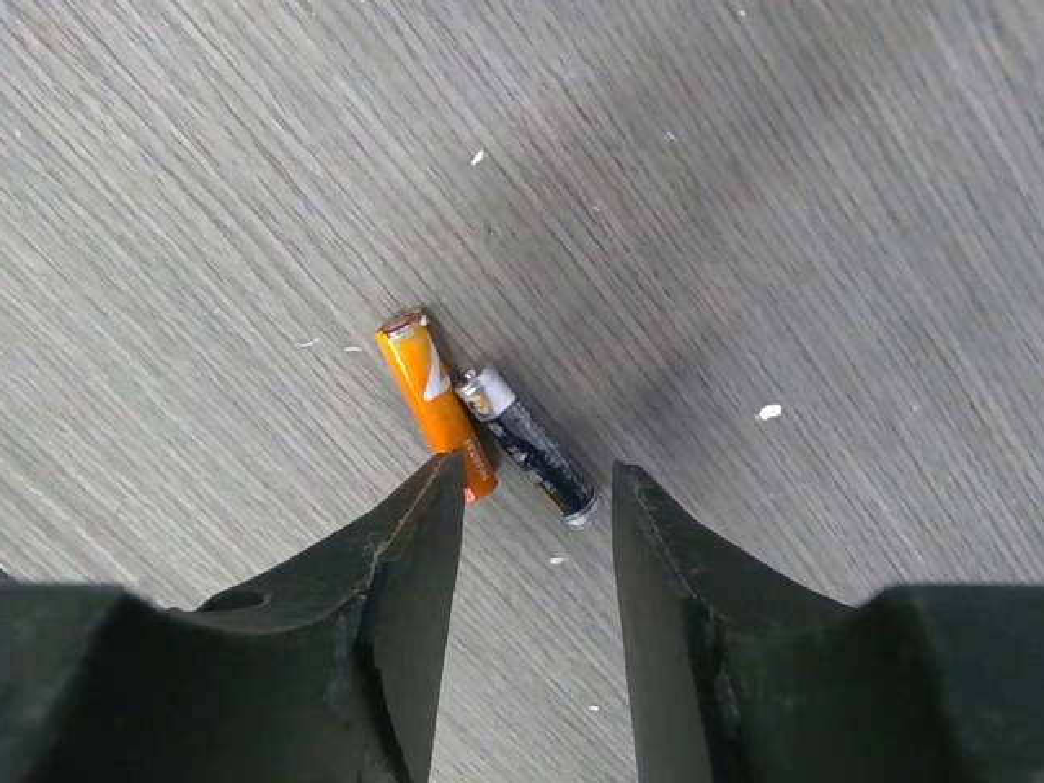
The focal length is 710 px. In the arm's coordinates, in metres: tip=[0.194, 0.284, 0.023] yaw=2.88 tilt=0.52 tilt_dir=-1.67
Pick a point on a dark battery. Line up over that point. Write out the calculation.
Dark battery: at (532, 447)
Where the gripper would land: (537, 461)
Error right in the picture ≈ -0.002 m
Error up in the picture ≈ 0.003 m
Picture right, in the arm's axes = (cos(yaw), sin(yaw)) = (cos(2.88), sin(2.88)) = (-0.966, 0.259)
Picture up, in the arm's axes = (-sin(yaw), cos(yaw)) = (-0.259, -0.966)
Move = error right * picture right + error up * picture up = -0.002 * (-0.966, 0.259) + 0.003 * (-0.259, -0.966) = (0.001, -0.003) m
Target = tip + move = (0.194, 0.284) + (0.001, -0.003) = (0.195, 0.281) m
Length of the move = sqrt(0.001^2 + (-0.003)^2) = 0.003 m
Lined up before moving (within 0.02 m)? 0.003 < 0.02, so yes
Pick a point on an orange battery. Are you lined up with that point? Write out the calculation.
Orange battery: at (403, 335)
Where the gripper would land: (537, 461)
Error right in the picture ≈ -0.027 m
Error up in the picture ≈ 0.029 m
Picture right, in the arm's axes = (cos(yaw), sin(yaw)) = (cos(2.88), sin(2.88)) = (-0.966, 0.259)
Picture up, in the arm's axes = (-sin(yaw), cos(yaw)) = (-0.259, -0.966)
Move = error right * picture right + error up * picture up = -0.027 * (-0.966, 0.259) + 0.029 * (-0.259, -0.966) = (0.019, -0.035) m
Target = tip + move = (0.194, 0.284) + (0.019, -0.035) = (0.213, 0.249) m
Length of the move = sqrt(0.019^2 + (-0.035)^2) = 0.040 m
Lined up (within 0.02 m)? 0.040 >= 0.02, so no
